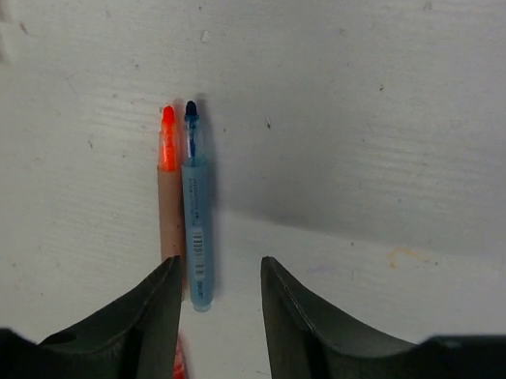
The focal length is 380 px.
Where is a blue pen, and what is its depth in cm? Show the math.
Location: (197, 203)
Endpoints: (183, 207), (210, 205)
Span in the image = sqrt((210 - 183)**2 + (207 - 205)**2) = 27 px
Actual span ~ 1.1 cm
Distance = focal length * actual span / span in the image = 380 * 1.1 / 27 = 15.5 cm
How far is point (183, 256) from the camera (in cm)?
18.1
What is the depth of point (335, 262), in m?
0.169
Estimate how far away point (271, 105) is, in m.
0.143
